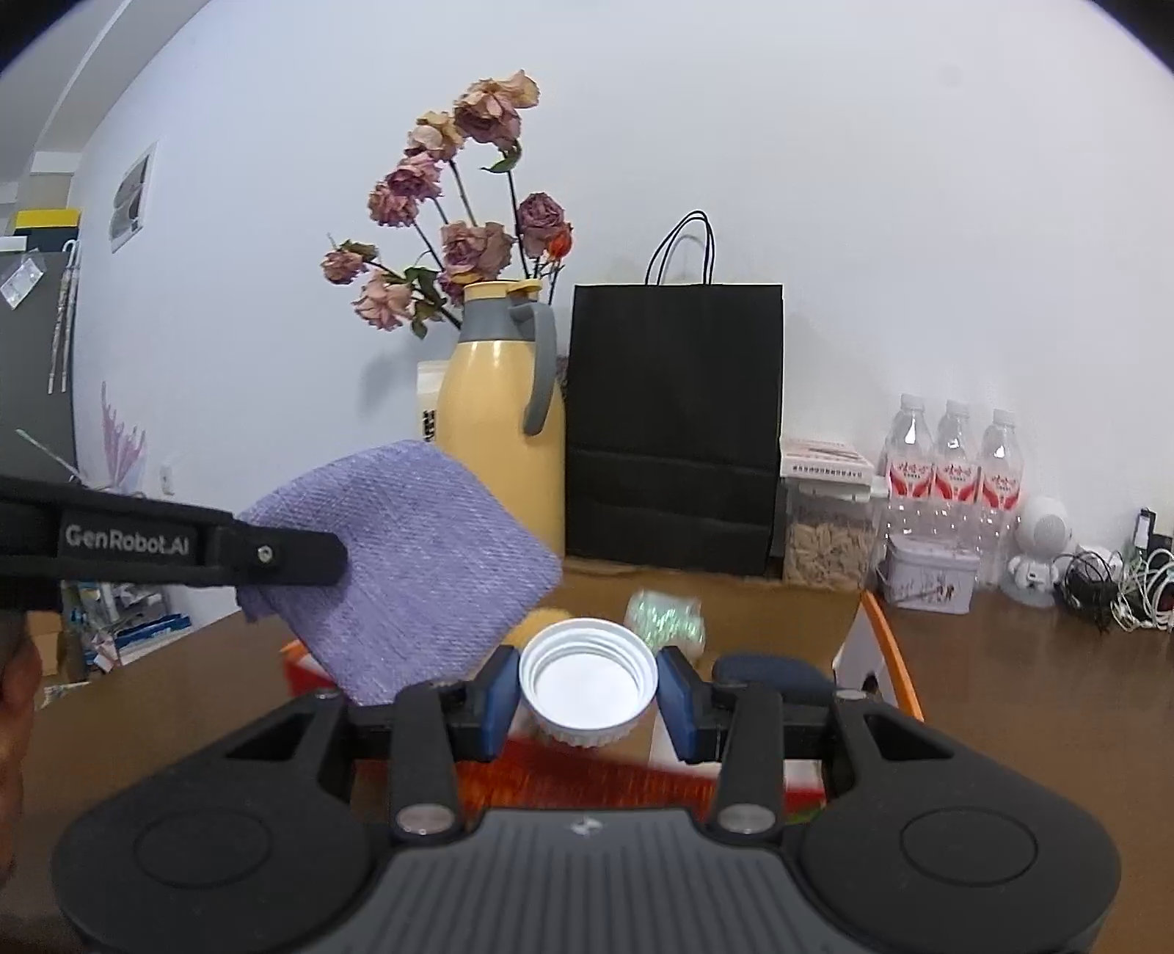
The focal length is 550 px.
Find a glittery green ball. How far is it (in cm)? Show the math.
Pixel: (664, 616)
Edges: (624, 618), (706, 631)
Size in pixels = √((706 − 624)² + (631 − 618)²) = 83 px
True size ≈ 6.0 cm
Depth = focal length × true size / size in pixels = 550 × 6.0 / 83 = 39.8 cm
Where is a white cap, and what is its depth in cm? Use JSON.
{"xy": [588, 678], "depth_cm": 13.9}
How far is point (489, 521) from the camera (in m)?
0.21
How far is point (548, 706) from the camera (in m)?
0.13
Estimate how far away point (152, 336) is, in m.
1.19
